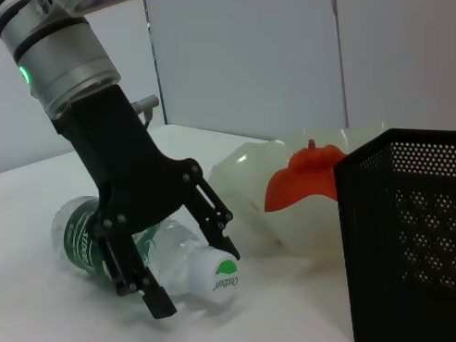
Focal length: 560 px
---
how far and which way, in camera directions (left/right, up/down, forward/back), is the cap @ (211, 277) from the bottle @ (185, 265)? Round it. right: 2 cm, down: 0 cm, back: 2 cm
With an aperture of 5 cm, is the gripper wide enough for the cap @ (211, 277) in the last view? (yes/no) yes
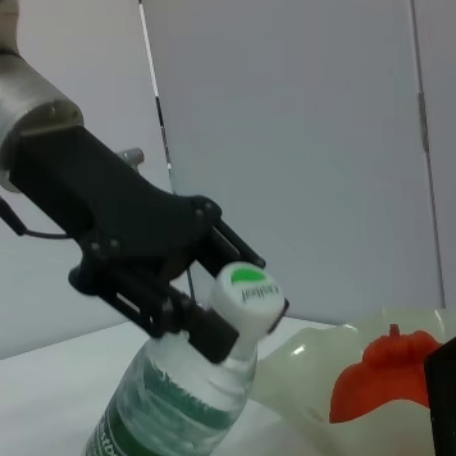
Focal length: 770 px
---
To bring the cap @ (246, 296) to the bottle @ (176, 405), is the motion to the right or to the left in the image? left
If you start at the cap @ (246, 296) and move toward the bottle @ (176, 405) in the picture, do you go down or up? down
